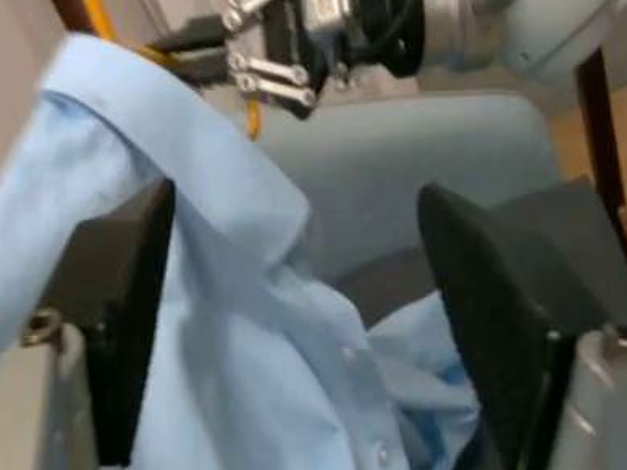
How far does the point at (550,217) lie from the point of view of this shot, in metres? 0.682 metres
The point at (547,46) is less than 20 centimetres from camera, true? no
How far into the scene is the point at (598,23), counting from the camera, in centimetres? 38.6 centimetres
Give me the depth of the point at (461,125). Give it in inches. 28.3 inches
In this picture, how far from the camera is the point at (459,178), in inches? 29.0 inches
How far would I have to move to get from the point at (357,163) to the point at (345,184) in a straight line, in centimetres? 3.1 centimetres
